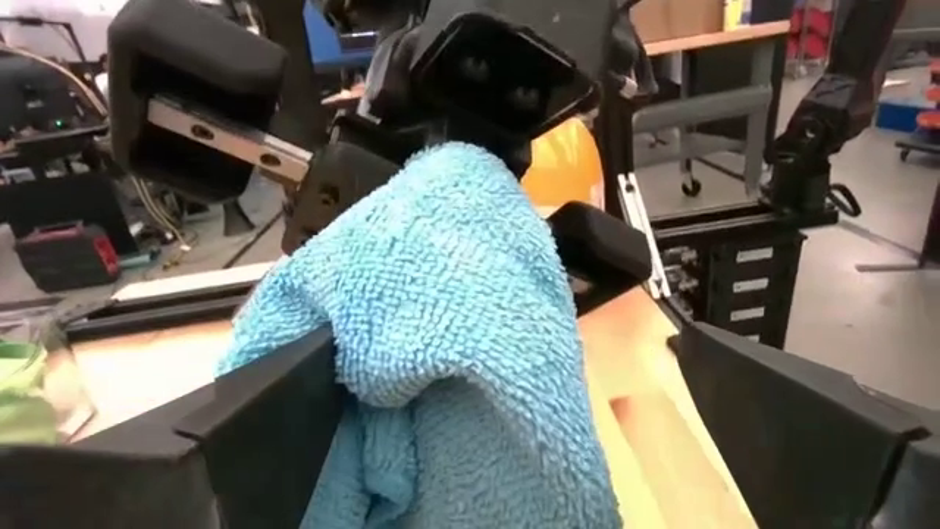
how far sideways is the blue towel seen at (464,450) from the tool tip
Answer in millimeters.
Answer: That's 12 mm left.
